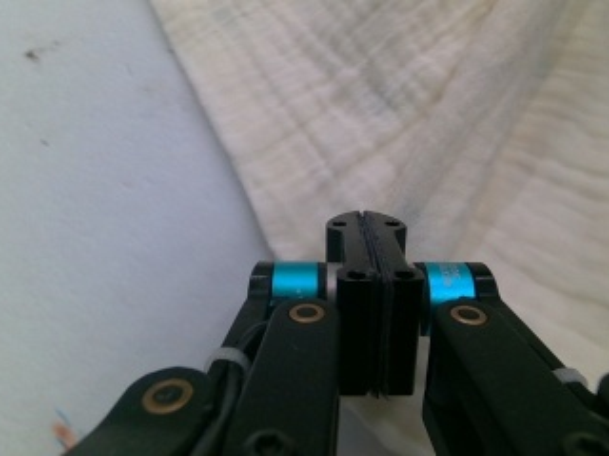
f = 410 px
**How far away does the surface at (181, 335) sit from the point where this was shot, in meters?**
Somewhere near 0.111 m.

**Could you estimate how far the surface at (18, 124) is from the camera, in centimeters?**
Close to 14.5 cm.

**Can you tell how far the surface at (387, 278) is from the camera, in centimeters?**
7.8 cm, roughly.

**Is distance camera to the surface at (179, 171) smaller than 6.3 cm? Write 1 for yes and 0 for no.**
0

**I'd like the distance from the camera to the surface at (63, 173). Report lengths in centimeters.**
Looks like 13.5 cm.

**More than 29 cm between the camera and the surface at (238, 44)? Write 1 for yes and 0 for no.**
0

